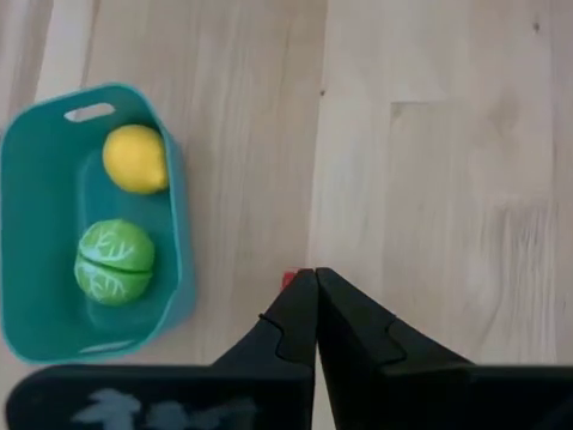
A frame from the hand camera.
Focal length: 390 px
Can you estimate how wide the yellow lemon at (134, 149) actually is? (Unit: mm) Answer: 39 millimeters wide.
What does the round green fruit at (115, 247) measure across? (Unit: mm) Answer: Looks like 44 millimeters.
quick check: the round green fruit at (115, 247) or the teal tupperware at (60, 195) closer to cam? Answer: the round green fruit
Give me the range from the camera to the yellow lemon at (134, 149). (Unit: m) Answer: About 0.24 meters.
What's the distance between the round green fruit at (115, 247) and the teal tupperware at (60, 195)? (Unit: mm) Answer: My estimate is 79 millimeters.
